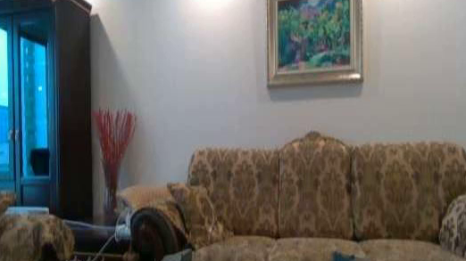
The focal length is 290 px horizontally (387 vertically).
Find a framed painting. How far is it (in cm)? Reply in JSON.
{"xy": [314, 16], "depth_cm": 241.4}
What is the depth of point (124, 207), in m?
2.29
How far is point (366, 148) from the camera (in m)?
2.10
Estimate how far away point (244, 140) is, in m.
2.55
